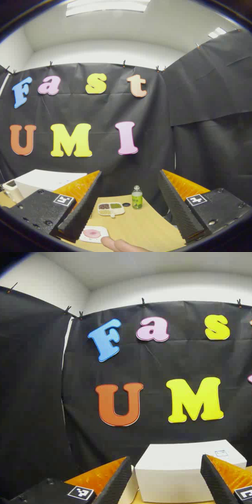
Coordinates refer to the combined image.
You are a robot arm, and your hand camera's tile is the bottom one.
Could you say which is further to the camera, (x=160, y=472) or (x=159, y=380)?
(x=159, y=380)

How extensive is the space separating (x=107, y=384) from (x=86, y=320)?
26.52 inches

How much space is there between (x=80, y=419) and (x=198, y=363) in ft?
2.86

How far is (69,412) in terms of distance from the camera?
3.062ft

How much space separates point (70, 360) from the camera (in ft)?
3.40

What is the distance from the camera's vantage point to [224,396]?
724mm

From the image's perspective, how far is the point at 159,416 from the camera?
82.8 centimetres

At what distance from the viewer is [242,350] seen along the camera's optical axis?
73.2cm

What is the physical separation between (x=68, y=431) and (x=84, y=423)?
158 mm

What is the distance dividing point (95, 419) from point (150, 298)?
112.7 centimetres

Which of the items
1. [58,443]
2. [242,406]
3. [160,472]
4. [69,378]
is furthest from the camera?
[69,378]

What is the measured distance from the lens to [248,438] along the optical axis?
587 mm

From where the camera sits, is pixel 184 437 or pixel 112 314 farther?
pixel 112 314

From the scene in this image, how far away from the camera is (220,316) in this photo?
0.85m

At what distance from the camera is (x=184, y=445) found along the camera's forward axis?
1.979 ft

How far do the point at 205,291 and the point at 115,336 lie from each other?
0.92m

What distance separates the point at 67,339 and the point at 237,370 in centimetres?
127.3

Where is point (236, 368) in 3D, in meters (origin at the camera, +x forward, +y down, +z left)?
(0.725, -0.094, -0.678)

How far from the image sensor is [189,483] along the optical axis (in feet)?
1.10

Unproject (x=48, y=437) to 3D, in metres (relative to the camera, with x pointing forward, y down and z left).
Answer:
(0.788, 0.397, 0.535)

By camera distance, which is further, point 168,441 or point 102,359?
point 102,359

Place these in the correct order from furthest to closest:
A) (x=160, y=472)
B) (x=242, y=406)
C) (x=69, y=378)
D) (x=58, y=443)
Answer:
(x=69, y=378)
(x=58, y=443)
(x=242, y=406)
(x=160, y=472)

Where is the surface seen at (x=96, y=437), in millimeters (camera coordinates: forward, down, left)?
(884, 429, 213)
